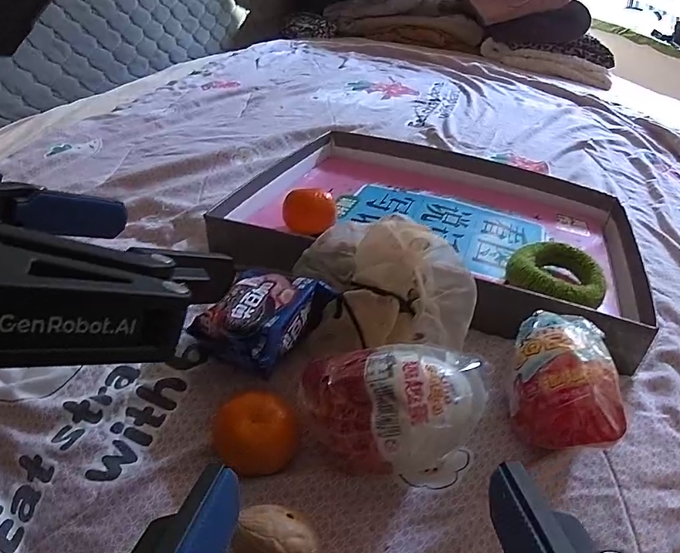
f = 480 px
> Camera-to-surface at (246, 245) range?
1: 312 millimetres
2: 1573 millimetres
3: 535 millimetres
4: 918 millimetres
1
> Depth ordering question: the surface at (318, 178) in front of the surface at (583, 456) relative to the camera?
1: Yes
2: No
2
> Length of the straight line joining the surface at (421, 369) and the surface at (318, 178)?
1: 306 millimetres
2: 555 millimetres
1
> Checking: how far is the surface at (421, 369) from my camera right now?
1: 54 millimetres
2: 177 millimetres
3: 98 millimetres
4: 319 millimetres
2
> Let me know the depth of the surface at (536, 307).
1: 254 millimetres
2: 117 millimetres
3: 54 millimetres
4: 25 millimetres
1
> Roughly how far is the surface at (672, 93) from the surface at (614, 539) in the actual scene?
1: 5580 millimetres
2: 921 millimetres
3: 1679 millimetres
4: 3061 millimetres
4
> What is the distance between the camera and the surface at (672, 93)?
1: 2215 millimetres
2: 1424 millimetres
1
